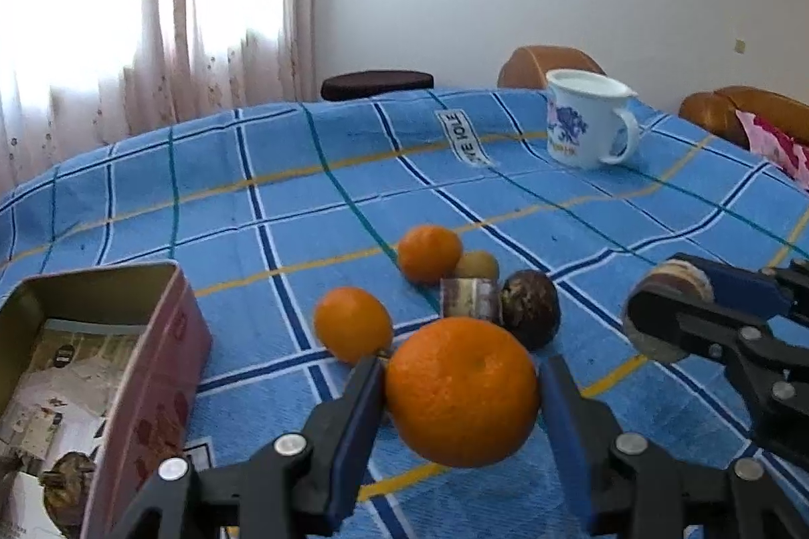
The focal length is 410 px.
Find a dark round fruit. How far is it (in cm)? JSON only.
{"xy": [530, 313], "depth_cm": 18.9}
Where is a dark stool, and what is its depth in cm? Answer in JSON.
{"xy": [363, 84], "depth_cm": 187.6}
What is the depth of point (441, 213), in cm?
32.0
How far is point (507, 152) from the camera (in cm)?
45.4
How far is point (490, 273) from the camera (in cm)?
23.4
